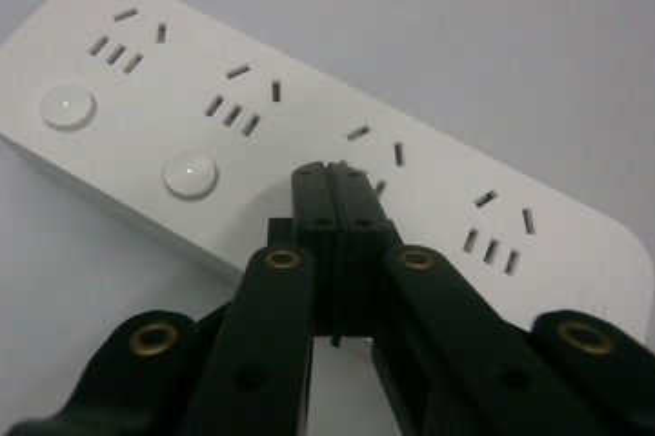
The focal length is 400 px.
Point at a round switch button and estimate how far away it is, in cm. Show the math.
Pixel: (68, 108)
Opposite edges: (50, 125), (86, 89)
Size in the image = √((86 − 50)² + (125 − 89)²) = 51 px
True size ≈ 1.5 cm
Distance = focal length × true size / size in the image = 400 × 1.5 / 51 = 11.8 cm
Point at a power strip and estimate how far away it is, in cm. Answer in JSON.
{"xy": [164, 113], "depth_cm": 11.7}
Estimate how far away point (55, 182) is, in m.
0.14
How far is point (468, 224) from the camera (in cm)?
11.2
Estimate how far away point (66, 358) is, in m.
0.12
